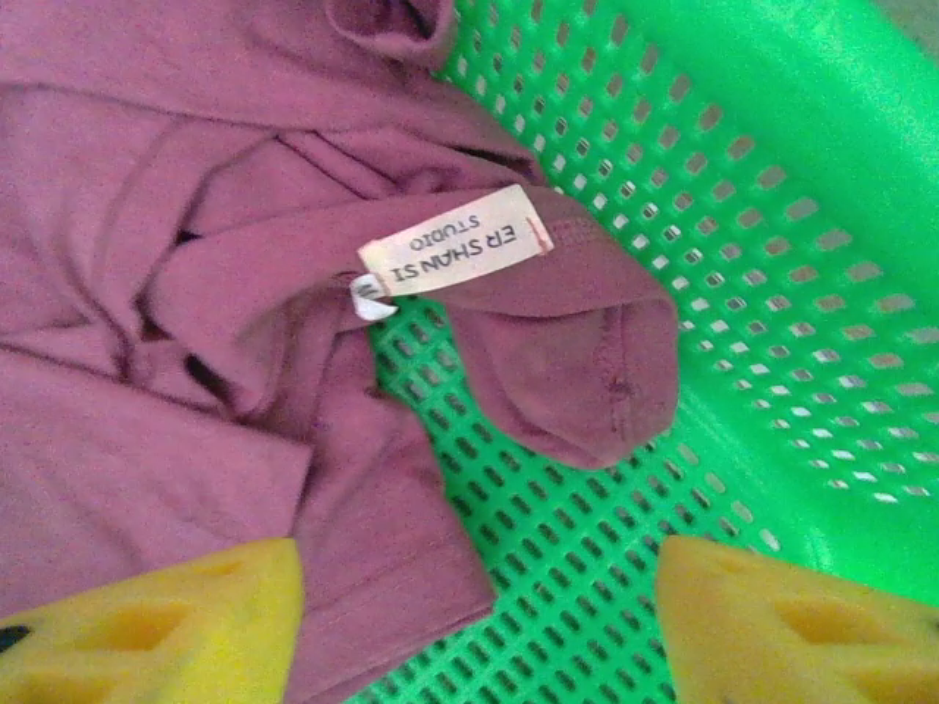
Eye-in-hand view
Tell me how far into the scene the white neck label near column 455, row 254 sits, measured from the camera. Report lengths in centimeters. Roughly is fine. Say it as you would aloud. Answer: thirteen centimetres
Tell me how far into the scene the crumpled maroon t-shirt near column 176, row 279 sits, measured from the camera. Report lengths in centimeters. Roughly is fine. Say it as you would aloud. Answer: thirteen centimetres
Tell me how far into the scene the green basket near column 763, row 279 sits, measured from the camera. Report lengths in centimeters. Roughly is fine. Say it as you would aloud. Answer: twelve centimetres
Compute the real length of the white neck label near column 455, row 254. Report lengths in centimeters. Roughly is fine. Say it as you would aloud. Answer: four centimetres
